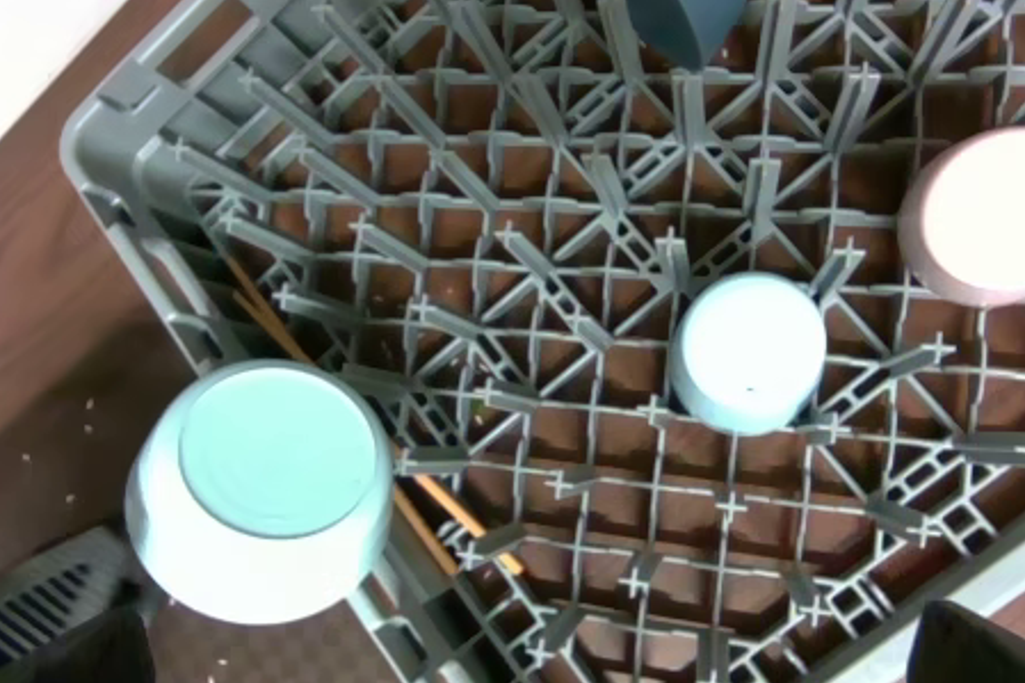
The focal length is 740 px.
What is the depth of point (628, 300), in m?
0.409
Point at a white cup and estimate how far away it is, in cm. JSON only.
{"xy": [259, 489], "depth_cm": 30.1}
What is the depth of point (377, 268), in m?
0.450
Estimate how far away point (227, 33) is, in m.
0.416
